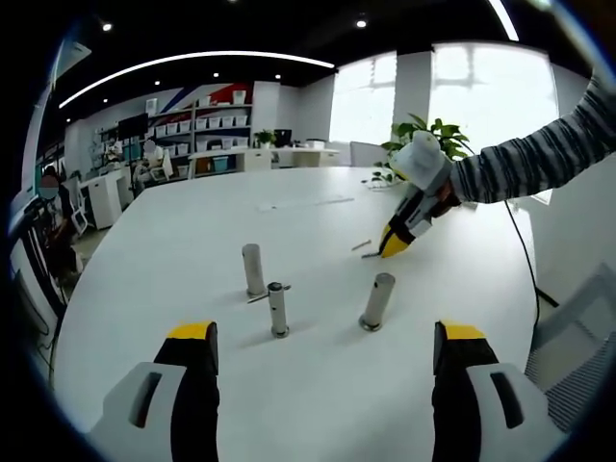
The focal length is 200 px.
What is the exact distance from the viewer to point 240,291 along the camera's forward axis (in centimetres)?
23.3

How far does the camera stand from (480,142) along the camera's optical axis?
1704 millimetres

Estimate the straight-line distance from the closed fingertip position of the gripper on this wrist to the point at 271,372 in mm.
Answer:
81

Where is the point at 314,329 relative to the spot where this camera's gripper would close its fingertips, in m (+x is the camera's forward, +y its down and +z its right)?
(0.079, 0.038, -0.011)

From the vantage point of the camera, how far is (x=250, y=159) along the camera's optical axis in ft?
8.40

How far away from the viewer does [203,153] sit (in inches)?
106.85

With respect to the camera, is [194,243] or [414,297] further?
[194,243]

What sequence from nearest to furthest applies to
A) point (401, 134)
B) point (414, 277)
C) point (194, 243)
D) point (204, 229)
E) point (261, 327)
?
1. point (261, 327)
2. point (414, 277)
3. point (194, 243)
4. point (204, 229)
5. point (401, 134)

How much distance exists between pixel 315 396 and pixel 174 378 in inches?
4.77

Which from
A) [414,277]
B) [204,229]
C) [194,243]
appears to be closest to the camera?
[414,277]

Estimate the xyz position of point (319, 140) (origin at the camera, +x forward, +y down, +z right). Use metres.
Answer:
(3.924, -1.986, -0.043)

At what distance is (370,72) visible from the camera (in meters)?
2.88

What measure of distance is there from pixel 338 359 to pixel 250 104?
5514mm

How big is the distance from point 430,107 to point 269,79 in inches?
174.26

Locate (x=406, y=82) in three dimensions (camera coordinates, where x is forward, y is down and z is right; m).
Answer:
(2.211, -2.288, 1.276)

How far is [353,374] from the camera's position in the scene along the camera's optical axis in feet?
0.48

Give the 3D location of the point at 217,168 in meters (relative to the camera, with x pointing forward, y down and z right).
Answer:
(4.062, -1.524, -2.381)

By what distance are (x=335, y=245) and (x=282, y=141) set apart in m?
3.61

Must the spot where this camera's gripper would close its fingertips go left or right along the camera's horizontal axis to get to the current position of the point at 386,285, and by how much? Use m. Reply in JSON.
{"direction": "right", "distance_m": 0.054}

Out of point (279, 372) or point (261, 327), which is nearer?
point (279, 372)

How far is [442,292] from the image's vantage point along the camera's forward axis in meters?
0.25

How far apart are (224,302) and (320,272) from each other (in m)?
0.14

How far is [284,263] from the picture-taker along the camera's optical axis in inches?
11.64

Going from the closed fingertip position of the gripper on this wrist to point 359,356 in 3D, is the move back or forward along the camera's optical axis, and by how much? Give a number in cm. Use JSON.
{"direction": "forward", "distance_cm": 5.0}

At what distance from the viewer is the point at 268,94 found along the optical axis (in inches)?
173.04

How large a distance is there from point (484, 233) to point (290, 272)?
0.58 meters

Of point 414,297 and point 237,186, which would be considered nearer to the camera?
point 414,297
